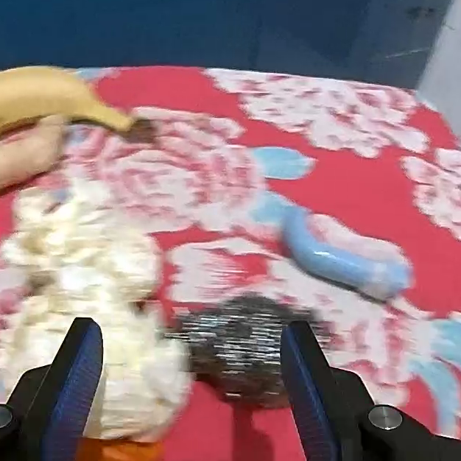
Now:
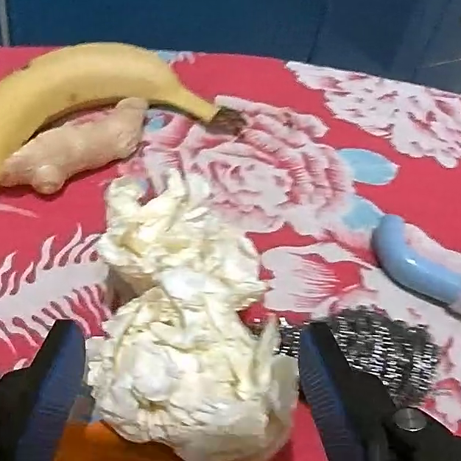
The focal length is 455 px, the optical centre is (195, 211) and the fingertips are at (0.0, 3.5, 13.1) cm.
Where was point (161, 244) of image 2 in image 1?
[65, 245]
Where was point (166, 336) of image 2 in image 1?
[60, 325]
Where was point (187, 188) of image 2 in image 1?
[88, 195]
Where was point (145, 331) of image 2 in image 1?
[42, 320]
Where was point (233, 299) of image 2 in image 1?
[124, 290]
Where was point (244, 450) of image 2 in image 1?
[137, 426]
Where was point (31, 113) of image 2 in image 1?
out of view
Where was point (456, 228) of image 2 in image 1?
[372, 215]
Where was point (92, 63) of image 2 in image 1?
[16, 86]
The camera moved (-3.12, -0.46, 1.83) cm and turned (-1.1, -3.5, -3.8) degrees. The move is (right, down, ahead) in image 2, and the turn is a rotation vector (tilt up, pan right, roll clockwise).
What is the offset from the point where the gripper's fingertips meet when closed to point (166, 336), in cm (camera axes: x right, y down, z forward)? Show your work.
Same point in image 1: (60, 325)
Lens distortion: too large to triangulate
Depth by eye ≈ 13.3 cm
Right of the camera ≈ -0.9 cm
Down from the camera ≈ 3.8 cm
Offset = (right, down, depth) - fingertips = (-0.9, 3.8, 13.3) - (0.0, 3.5, 13.1) = (-0.9, 0.3, 0.2) cm
If I closed now, would that point be between the fingertips? yes
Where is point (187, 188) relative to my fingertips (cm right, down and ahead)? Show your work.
Same point in image 1: (88, 195)
Lens distortion: small
Without the rotation = (88, 195) rotated by (1.1, 3.5, 3.8) degrees = (118, 180)
Disparity in x = 118 - 187 = -69 px
Pixels from centre = 118 - 195 = -77 px
Depth = (focal length × move right - pixels from centre × move ahead) / disparity = (455 × (-3.12) - (-77) × 1.83) / (-69) = (-1419.6 - (-140.91)) / (-69) = -1278.69 / (-69) = 18.5 cm
Right of the camera = (x - centre x) × depth / focal length = (187 - 195) × 18.5 / 455 = -0.3 cm
Down from the camera = (y - centre y) × depth / focal length = (188 - 211) × 18.5 / 455 = -0.9 cm
Offset = (right, down, depth) - fingertips = (-0.3, -0.9, 18.5) - (0.0, 3.5, 13.1) = (-0.3, -4.4, 5.4) cm
If I closed now, would that point be between the fingertips? no
